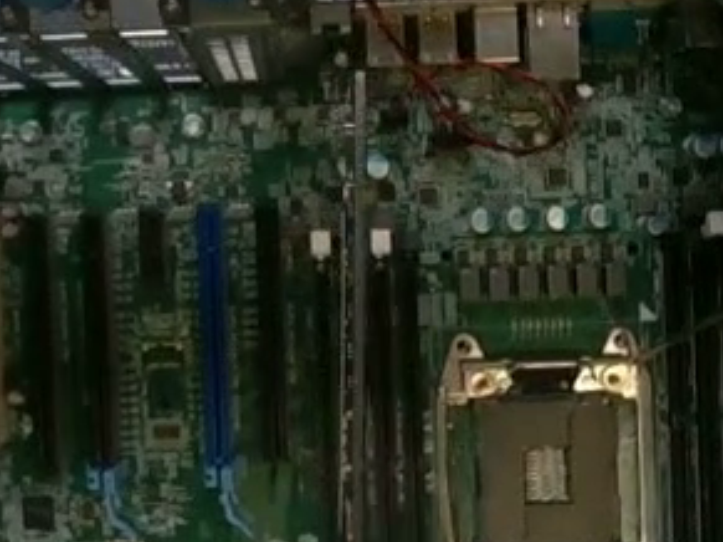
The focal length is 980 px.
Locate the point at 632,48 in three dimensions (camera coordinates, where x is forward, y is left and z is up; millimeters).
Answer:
(355, -96, 80)

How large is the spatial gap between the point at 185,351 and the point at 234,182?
2.50 inches

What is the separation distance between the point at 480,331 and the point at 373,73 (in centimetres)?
10.0

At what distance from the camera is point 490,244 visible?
35.6 centimetres

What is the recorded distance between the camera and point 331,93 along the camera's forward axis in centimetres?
34.9

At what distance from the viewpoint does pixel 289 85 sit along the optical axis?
34.8 centimetres

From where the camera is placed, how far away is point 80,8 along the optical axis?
235 mm

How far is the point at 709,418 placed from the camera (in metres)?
0.36

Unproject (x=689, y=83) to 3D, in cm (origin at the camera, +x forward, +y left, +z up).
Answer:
(35.8, -11.7, 6.8)

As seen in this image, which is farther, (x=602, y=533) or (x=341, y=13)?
(x=602, y=533)

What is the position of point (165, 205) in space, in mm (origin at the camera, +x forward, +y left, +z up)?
(347, 71, 24)

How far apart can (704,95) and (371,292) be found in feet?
0.46

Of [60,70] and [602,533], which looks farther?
[602,533]

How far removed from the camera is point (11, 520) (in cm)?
35.0

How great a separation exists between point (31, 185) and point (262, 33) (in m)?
0.14

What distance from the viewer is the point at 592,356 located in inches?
14.14

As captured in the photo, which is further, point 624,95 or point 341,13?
point 624,95

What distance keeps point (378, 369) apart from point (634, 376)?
91 mm

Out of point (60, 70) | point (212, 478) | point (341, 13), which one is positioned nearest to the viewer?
point (60, 70)

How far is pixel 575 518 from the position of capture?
1.188 ft

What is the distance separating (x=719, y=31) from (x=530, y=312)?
0.12 meters

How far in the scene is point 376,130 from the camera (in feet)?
1.15

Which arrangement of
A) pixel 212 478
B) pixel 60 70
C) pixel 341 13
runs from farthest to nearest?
pixel 212 478 → pixel 341 13 → pixel 60 70
